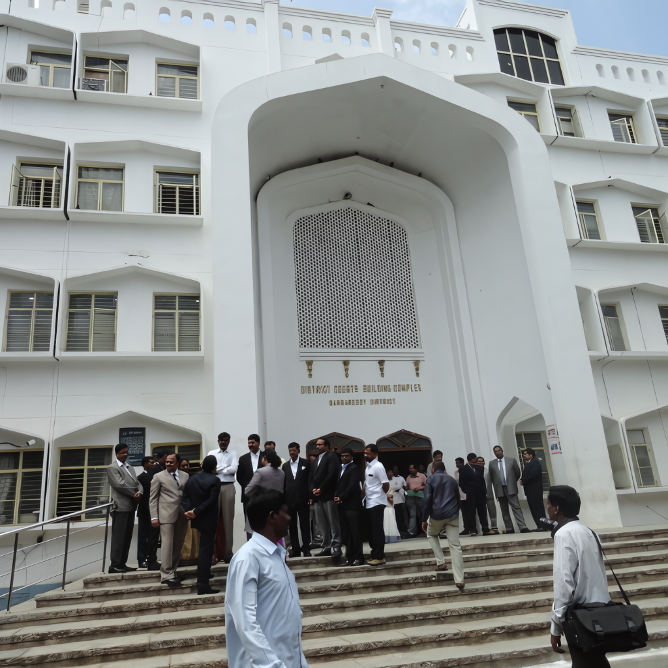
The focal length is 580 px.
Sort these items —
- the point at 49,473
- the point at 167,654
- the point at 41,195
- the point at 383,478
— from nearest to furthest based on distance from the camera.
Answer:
the point at 167,654, the point at 383,478, the point at 49,473, the point at 41,195

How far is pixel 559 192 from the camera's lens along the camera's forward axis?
1329 centimetres

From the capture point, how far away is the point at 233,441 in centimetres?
809

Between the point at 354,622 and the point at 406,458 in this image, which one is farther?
the point at 406,458

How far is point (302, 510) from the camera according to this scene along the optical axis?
23.0 ft

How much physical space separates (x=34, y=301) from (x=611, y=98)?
14112 mm

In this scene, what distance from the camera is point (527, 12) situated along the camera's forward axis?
586 inches

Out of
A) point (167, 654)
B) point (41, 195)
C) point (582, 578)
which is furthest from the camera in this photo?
point (41, 195)

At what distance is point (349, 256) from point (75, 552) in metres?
7.88

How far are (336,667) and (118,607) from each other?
7.33ft

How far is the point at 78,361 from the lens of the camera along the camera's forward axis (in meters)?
9.75

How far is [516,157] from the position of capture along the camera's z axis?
11.3 meters

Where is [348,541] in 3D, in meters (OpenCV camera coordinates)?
(0.16, 2.37, 6.56)

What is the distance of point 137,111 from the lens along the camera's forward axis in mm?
11516

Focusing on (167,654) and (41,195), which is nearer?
(167,654)

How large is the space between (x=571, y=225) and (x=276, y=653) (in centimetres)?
1250

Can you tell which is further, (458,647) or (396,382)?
(396,382)

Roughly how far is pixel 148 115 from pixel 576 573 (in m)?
11.4

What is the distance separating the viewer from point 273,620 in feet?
7.42

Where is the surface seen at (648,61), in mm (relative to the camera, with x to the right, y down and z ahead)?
(8294, -7192, 15195)

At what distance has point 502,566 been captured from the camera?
6.73 meters

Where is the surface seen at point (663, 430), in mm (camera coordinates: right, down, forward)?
(6957, 2048, 12164)

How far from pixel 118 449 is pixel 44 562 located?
347 cm
